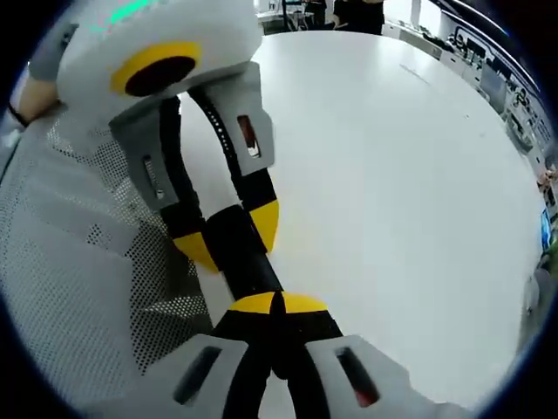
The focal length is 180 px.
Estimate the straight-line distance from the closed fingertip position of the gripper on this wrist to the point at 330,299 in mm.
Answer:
35

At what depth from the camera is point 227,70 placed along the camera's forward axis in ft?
0.20

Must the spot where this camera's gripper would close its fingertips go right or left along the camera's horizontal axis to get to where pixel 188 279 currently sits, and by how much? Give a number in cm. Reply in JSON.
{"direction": "left", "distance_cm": 9.4}

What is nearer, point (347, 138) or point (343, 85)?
point (347, 138)

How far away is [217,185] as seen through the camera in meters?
0.19

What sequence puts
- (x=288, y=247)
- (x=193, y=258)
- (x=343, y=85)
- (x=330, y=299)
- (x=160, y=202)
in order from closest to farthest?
(x=160, y=202)
(x=193, y=258)
(x=330, y=299)
(x=288, y=247)
(x=343, y=85)

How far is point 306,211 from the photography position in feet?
0.54

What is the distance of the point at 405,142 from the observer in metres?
0.18

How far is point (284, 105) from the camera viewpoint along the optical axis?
0.23 meters

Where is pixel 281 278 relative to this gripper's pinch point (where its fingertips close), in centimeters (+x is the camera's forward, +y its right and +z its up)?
(1.5, -0.8, 0.0)

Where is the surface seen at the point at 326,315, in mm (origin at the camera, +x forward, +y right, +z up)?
(73, 23, -48)

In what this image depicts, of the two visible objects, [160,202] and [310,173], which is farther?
[310,173]

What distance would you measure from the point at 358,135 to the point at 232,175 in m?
0.17

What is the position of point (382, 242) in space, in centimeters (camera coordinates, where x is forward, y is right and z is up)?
(14.3, 9.3, -2.8)

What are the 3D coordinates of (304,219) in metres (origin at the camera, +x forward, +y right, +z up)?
(0.161, 0.024, -0.008)

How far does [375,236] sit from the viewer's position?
146 mm

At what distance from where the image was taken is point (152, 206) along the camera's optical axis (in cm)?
8.2

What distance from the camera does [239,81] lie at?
0.07 meters

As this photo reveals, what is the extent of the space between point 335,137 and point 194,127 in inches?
7.94

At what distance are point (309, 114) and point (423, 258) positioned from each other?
8.50 inches

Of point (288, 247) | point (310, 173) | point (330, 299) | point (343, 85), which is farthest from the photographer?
point (343, 85)

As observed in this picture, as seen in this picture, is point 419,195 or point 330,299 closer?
point 330,299

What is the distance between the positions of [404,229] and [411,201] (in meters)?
0.03

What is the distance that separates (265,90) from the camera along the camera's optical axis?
0.26 m

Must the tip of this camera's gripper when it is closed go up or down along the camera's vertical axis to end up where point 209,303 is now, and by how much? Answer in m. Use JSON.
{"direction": "down", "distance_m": 0.026}

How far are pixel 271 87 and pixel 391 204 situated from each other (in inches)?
10.15

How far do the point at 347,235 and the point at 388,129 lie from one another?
6.41 inches
